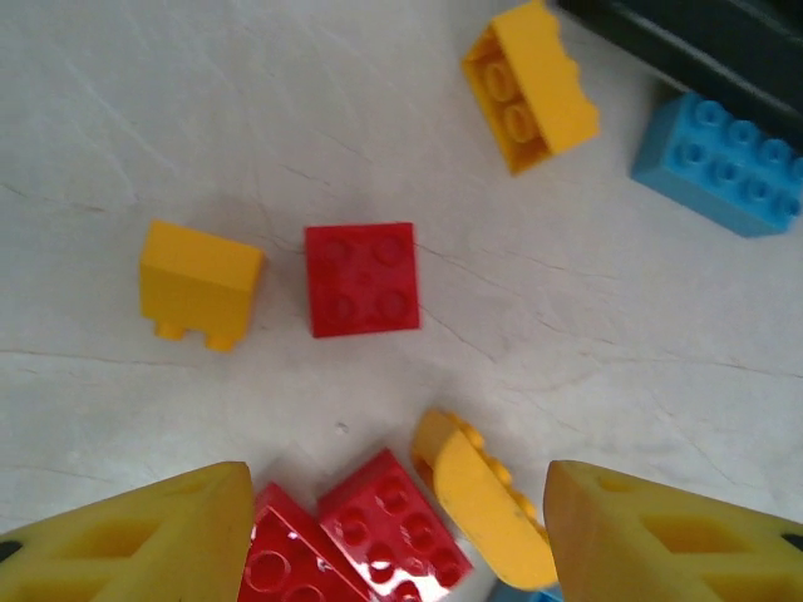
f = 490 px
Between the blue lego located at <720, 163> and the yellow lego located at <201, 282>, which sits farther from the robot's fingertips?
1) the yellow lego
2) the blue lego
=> 2
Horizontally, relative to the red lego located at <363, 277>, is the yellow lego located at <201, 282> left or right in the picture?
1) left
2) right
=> 1
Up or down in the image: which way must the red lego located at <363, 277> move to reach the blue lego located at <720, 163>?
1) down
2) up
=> 2
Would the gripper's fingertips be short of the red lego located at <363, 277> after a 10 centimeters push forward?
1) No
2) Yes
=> 1
